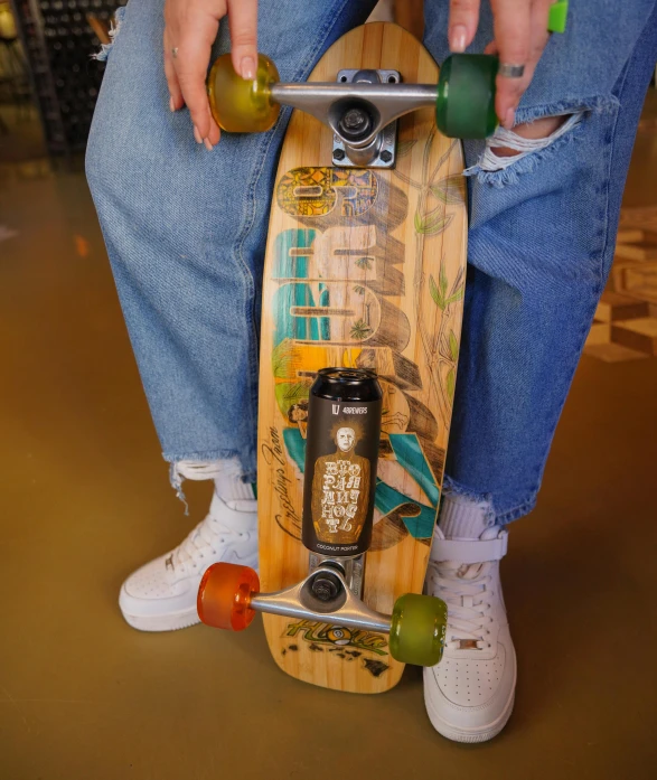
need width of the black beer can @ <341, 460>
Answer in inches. 2.5
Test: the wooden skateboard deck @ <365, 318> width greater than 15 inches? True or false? false
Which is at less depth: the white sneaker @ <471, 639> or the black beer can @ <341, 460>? black beer can
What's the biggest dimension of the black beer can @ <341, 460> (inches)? 6.6
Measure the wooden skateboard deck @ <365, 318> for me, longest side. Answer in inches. 25.6
